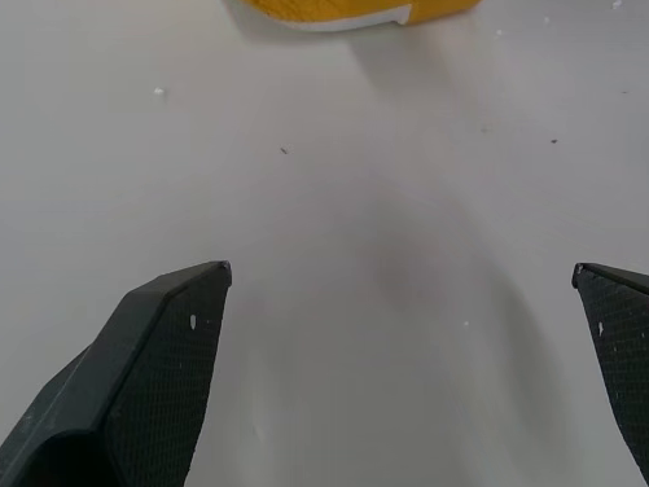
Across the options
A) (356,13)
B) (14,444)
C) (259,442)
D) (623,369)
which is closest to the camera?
(14,444)

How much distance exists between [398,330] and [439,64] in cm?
10.9

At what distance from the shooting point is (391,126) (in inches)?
7.07

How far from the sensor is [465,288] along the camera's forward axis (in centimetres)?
15.4

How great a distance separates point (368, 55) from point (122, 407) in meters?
0.166

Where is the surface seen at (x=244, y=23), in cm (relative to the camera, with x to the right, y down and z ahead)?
(-3.0, -8.4, 19.5)

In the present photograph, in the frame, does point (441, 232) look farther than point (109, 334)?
Yes

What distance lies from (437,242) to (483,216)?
19mm

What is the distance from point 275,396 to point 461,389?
52mm

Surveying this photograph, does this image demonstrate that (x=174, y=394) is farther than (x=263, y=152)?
No

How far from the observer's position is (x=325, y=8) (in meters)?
0.176

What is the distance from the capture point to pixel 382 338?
0.145 metres

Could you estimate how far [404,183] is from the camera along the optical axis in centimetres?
16.9

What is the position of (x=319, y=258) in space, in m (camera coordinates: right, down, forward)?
(-0.001, 0.004, 0.154)

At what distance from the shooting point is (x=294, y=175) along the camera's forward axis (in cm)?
16.7

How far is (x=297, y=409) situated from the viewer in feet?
0.440

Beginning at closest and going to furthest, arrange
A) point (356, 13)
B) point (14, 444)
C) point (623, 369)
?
point (14, 444), point (623, 369), point (356, 13)

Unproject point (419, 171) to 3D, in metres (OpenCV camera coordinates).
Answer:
(0.032, -0.024, 0.171)

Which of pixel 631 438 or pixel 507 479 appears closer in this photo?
pixel 631 438

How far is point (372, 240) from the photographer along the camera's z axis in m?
0.158

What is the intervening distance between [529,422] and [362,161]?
0.313 feet

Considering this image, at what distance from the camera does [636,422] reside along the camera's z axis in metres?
0.079

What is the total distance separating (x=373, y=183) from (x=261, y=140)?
0.040 metres
